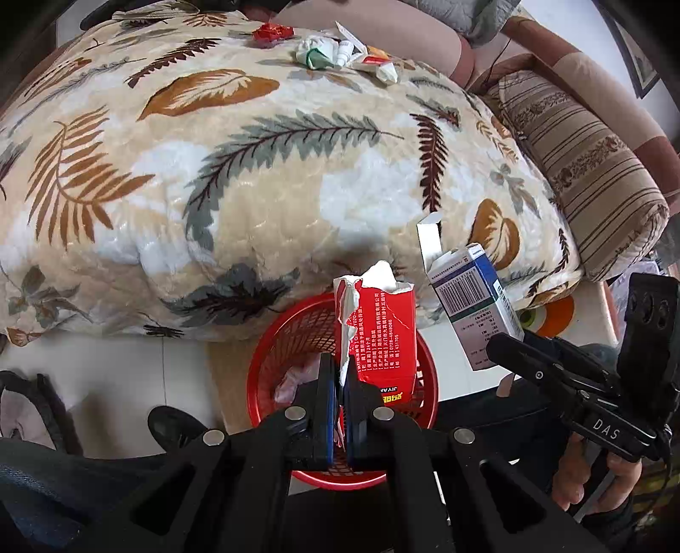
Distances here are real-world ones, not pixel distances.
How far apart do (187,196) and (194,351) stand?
1.333 ft

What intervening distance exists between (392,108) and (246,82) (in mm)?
200

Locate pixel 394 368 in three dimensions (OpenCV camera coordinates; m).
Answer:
(0.033, 0.042, 0.138)

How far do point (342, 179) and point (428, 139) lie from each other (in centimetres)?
17.8

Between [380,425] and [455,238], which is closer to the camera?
[380,425]

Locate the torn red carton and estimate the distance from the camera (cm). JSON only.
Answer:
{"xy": [383, 336], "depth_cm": 13.9}

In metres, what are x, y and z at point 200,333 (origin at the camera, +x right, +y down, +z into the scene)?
(-0.180, 0.053, 0.312)

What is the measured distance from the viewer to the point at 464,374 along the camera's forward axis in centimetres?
67.8

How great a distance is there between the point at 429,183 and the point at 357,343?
202mm

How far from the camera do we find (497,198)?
12.07 inches

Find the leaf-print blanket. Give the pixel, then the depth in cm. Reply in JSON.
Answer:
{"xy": [255, 170], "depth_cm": 17.6}

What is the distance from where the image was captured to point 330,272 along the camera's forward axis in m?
0.248

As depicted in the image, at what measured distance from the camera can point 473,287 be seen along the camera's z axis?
144 mm

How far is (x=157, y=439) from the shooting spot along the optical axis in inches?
14.29

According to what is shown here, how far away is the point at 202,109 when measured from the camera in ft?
0.558

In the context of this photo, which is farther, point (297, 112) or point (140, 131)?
point (297, 112)

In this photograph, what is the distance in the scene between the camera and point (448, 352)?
2.240 feet

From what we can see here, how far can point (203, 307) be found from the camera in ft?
0.806

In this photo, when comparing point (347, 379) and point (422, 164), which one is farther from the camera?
point (422, 164)
